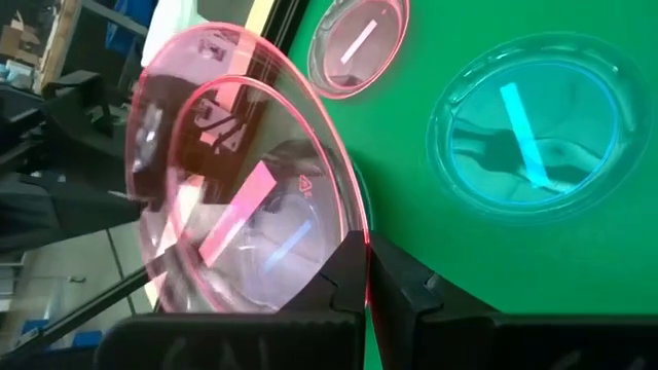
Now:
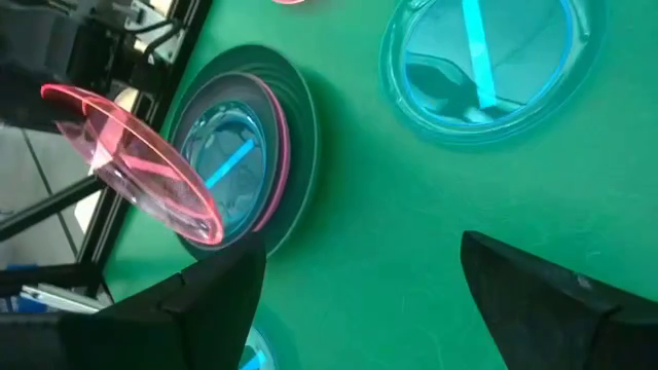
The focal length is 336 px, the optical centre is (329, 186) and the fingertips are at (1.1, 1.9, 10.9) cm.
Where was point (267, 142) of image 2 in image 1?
[325, 221]
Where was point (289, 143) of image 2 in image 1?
[347, 217]
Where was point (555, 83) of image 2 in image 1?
[602, 172]
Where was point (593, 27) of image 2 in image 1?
[639, 125]
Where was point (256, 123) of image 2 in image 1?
[313, 206]
